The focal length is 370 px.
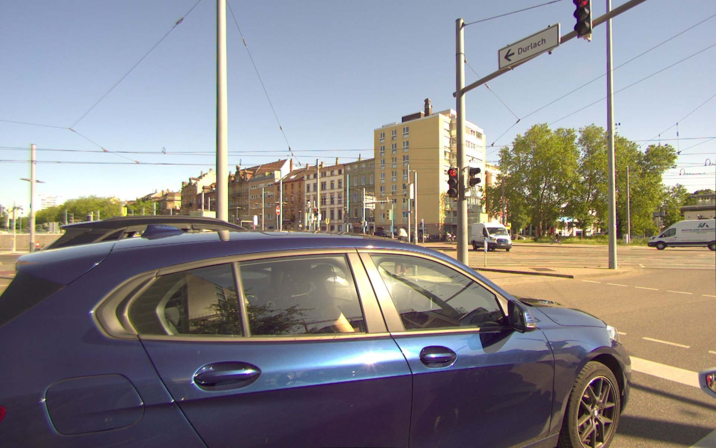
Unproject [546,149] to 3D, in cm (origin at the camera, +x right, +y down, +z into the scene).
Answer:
(3009, -1205, 5938)

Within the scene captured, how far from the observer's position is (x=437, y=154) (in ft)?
223

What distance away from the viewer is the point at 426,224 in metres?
69.4

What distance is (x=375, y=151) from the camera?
77739 millimetres

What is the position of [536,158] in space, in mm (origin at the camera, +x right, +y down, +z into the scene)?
(28803, -10736, 60352)

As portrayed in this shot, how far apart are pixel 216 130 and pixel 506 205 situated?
6233cm

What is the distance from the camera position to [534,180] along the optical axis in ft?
203

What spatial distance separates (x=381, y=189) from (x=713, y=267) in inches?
2504

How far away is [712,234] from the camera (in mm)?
32896

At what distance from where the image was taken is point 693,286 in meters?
9.92

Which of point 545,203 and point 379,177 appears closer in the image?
point 545,203

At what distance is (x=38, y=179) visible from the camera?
25741 mm

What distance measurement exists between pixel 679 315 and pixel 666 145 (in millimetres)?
80361

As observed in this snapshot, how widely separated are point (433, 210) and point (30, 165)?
185ft

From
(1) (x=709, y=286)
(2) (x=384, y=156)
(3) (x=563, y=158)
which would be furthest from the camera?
(2) (x=384, y=156)

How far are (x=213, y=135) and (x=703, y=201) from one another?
337 ft

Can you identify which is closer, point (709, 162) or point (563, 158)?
point (709, 162)

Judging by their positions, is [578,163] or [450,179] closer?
[450,179]

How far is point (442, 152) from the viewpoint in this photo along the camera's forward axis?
6933 cm

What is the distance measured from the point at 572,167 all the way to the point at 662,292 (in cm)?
6687

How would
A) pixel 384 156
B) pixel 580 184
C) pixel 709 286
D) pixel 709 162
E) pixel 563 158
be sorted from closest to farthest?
pixel 709 286, pixel 709 162, pixel 563 158, pixel 580 184, pixel 384 156

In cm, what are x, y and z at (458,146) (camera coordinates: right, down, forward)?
(278, -220, 1044)

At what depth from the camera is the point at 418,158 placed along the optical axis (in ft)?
231
